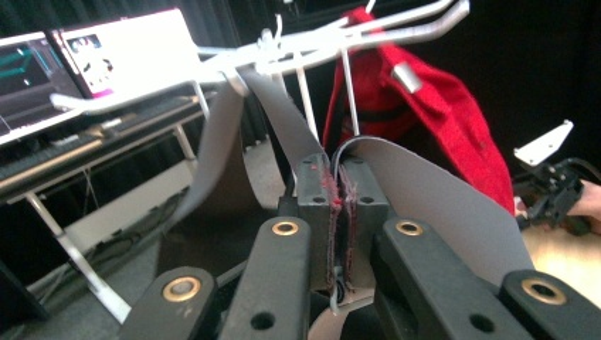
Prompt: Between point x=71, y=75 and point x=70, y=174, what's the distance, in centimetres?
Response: 65.3 centimetres

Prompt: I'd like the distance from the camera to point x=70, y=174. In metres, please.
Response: 0.973 metres

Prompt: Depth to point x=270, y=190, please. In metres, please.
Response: 2.130 metres

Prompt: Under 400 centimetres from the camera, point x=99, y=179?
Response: yes

